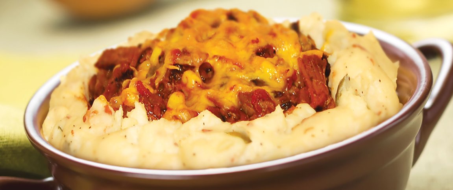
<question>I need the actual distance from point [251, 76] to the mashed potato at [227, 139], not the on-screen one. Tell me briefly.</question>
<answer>approx 3.8 centimetres</answer>
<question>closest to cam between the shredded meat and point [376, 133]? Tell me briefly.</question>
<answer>Looks like point [376, 133].</answer>
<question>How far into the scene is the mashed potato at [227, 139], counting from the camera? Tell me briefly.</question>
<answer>Around 24.0 centimetres.</answer>
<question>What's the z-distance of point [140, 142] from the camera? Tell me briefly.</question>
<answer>Point [140, 142] sits about 24.7 centimetres away.</answer>
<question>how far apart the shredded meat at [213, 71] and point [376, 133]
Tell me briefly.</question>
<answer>7.1 centimetres</answer>
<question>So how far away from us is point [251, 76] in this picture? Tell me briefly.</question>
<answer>Its depth is about 27.1 centimetres.</answer>
